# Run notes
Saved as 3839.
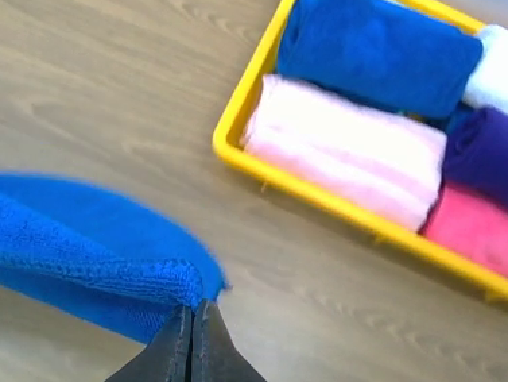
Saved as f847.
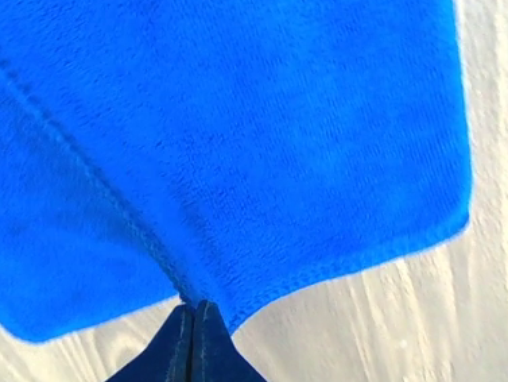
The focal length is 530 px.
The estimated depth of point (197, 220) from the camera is 16 centimeters.
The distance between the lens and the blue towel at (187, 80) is 15 centimeters.
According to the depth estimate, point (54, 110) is 15 centimeters from the camera.
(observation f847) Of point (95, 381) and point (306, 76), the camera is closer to point (306, 76).
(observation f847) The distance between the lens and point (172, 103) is 15 centimeters.
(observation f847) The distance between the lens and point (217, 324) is 12 centimeters.
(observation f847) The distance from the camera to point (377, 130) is 16 centimeters.
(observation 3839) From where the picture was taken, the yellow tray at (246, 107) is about 51 centimeters away.
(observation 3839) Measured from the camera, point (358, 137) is 49 centimeters away.
